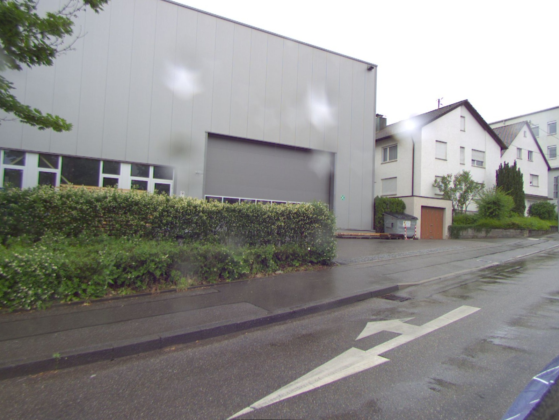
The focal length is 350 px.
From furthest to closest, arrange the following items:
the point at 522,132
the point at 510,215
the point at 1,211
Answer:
the point at 522,132 → the point at 510,215 → the point at 1,211

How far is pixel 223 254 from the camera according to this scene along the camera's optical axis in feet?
22.8

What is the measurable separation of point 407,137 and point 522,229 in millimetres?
10568

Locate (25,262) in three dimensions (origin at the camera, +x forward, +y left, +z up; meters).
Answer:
(4.91, 3.70, -0.74)

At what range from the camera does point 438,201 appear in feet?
78.4

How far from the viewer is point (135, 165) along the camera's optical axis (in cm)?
1601

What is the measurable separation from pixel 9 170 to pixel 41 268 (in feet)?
38.7

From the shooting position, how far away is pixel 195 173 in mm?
17195

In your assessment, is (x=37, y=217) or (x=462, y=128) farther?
(x=462, y=128)

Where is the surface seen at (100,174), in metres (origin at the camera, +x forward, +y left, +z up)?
(15.31, 8.07, 1.55)

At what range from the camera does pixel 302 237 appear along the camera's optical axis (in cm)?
889

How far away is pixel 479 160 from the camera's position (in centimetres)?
3070

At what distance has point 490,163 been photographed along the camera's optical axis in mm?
31002

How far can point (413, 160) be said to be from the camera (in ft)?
91.1

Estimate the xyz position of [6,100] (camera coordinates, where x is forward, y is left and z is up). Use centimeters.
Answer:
(619, 504, 195)

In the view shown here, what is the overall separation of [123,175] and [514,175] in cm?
2943

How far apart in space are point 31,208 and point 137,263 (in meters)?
2.54

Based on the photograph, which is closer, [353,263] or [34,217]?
[34,217]

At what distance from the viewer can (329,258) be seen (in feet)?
29.6

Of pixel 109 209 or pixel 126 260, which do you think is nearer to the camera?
pixel 126 260

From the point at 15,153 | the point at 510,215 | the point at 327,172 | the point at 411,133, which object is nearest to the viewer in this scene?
the point at 15,153

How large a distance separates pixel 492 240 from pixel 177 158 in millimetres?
16752

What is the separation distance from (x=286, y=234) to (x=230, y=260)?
6.87 feet
